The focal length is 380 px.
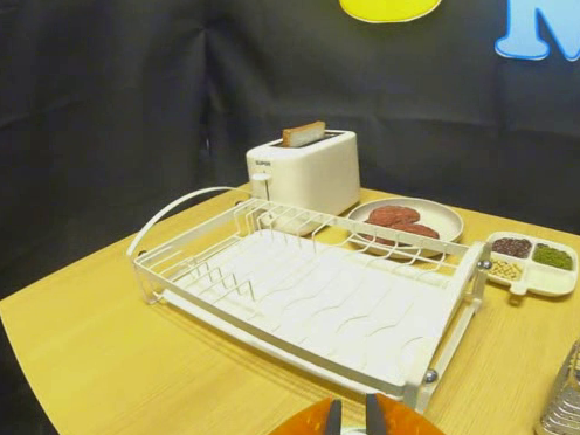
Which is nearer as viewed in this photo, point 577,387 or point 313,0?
point 577,387

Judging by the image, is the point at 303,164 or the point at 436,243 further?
the point at 303,164

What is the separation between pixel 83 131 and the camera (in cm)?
87.5

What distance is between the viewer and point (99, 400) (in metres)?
0.337

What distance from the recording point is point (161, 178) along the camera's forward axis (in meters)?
1.096

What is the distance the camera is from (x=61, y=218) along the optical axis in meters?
0.895

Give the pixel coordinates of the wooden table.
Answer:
(150, 374)

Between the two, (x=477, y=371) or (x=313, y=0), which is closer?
(x=477, y=371)

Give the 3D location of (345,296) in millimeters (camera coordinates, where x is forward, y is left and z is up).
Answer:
(464, -68, -112)

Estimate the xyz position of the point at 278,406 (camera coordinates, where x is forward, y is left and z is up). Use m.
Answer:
(0.323, 0.018, -0.203)

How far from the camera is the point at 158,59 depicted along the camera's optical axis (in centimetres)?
95.2

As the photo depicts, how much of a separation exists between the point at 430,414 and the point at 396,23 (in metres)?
0.850

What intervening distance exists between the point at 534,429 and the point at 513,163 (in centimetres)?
64.1

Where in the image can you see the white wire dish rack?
(302, 292)

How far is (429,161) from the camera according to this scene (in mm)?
822

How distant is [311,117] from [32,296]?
79.3cm

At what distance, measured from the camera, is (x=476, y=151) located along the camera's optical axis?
0.748m

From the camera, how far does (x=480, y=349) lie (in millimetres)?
362

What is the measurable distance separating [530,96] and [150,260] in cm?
76.7
